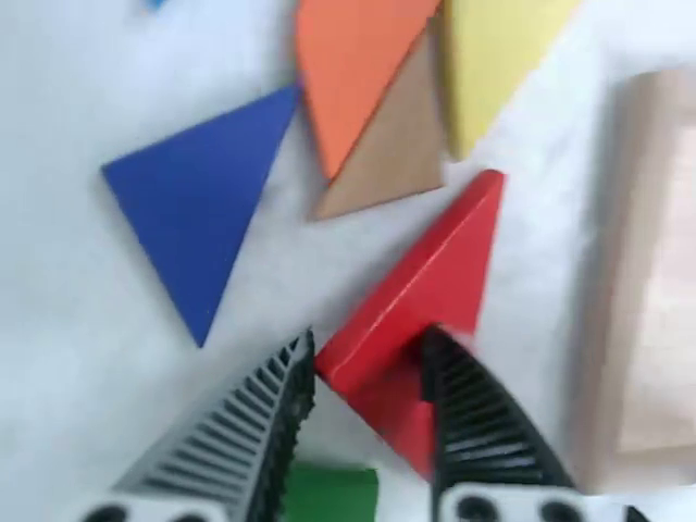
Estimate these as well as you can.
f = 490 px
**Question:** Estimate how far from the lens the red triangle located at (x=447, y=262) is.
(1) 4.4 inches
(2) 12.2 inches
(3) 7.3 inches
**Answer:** 1

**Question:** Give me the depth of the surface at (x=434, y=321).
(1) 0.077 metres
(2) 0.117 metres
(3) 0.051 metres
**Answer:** 2

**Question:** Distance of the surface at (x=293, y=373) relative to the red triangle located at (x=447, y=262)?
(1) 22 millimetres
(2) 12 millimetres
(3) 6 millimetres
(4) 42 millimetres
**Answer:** 4

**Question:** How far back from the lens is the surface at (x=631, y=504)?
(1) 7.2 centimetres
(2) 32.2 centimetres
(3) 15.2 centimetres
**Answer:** 3

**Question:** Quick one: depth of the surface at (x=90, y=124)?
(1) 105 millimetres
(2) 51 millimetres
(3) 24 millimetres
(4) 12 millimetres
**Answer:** 1

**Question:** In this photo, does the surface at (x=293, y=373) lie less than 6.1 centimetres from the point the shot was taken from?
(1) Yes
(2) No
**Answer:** 2

